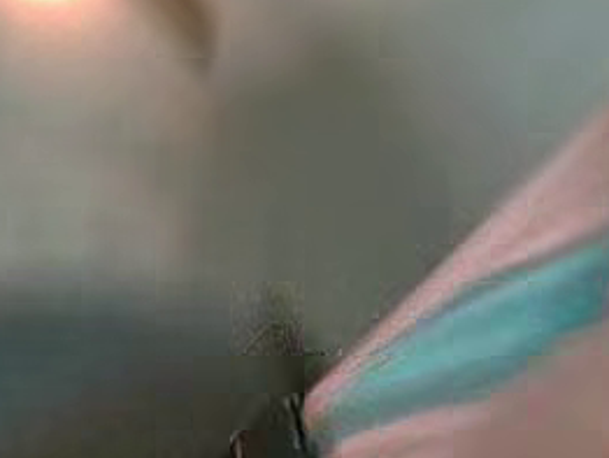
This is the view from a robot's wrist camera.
Prompt: In terms of depth, which comes first from the camera: the spot at pixel [347, 442] or the spot at pixel [112, 198]?
Response: The spot at pixel [347, 442]

Prompt: What's the camera's distance to the spot at pixel [449, 159]?
Response: Approximately 82.6 centimeters

Prompt: distance from camera to the spot at pixel [208, 5]?
Response: Approximately 91.3 centimeters

Prompt: From where this photo was taken, how far away is the spot at pixel [191, 110]?
Response: Approximately 90.1 centimeters

Prompt: At what distance from the camera does the spot at pixel [393, 108] appear?
Response: Approximately 84.7 centimeters

